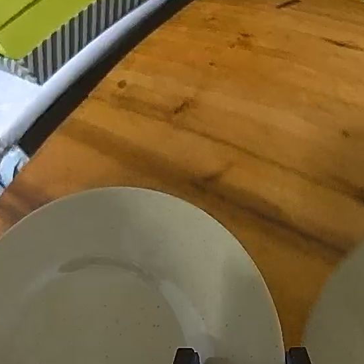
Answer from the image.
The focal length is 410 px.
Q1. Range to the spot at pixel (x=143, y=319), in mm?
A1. 140 mm

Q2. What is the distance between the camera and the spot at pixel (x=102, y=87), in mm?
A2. 342 mm

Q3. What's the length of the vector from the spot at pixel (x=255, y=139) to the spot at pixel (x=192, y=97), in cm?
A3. 6.9 cm

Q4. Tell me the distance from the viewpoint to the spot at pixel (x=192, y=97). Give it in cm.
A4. 28.9 cm

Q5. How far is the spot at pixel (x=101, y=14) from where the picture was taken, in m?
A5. 0.403 m

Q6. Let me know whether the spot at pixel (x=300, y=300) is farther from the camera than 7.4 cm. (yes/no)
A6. yes

